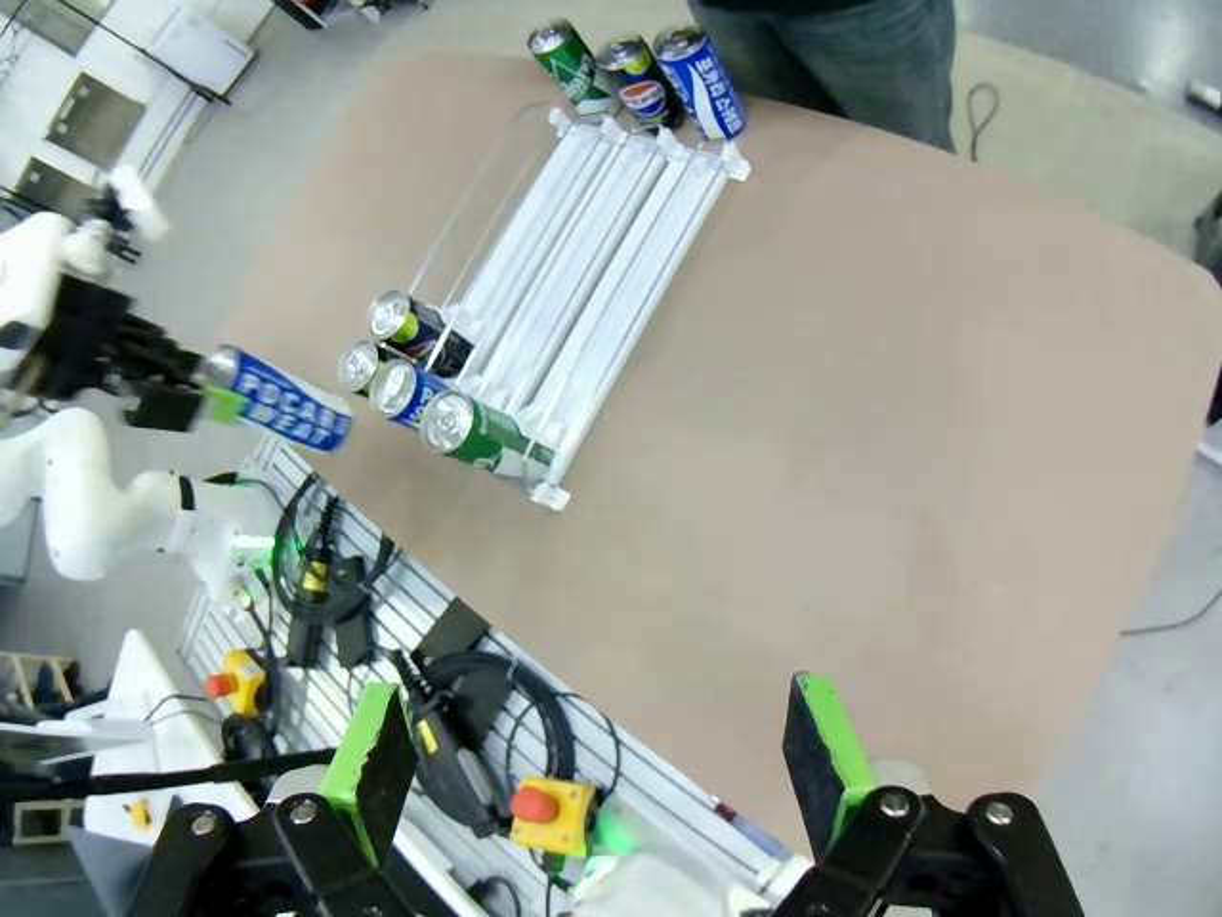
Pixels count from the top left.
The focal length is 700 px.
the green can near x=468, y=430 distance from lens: 52.2 cm
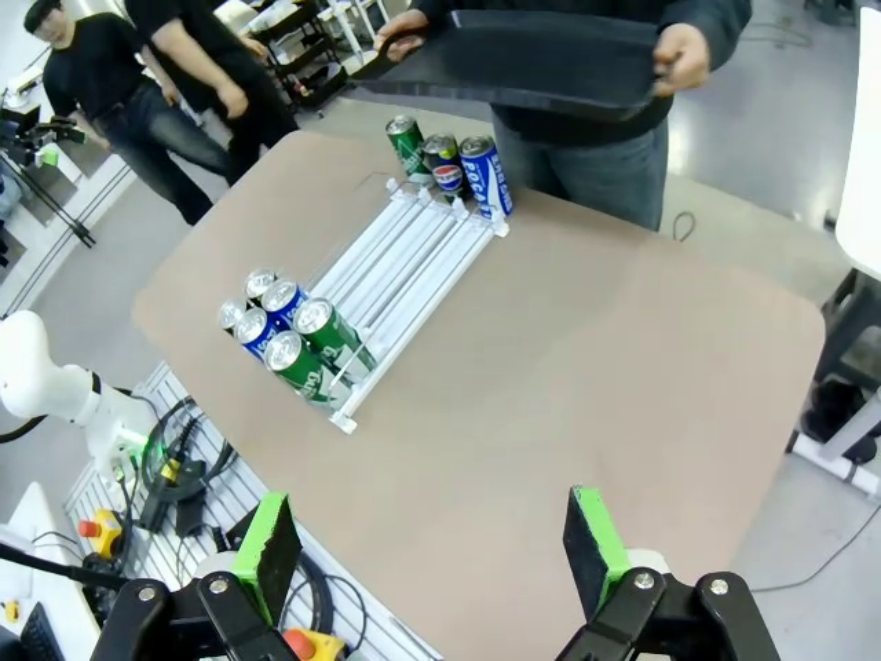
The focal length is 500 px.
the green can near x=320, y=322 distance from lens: 56.2 cm
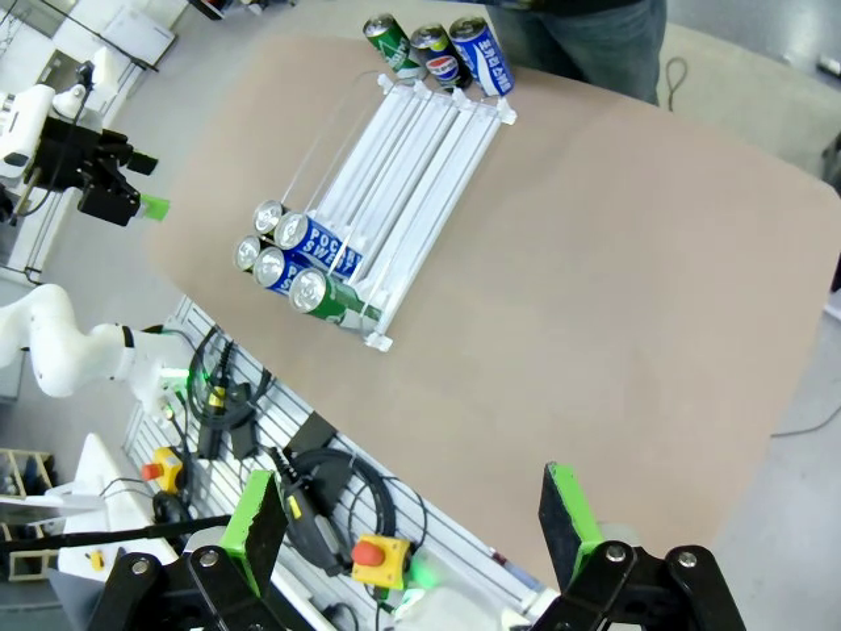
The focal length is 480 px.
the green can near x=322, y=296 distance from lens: 52.2 cm
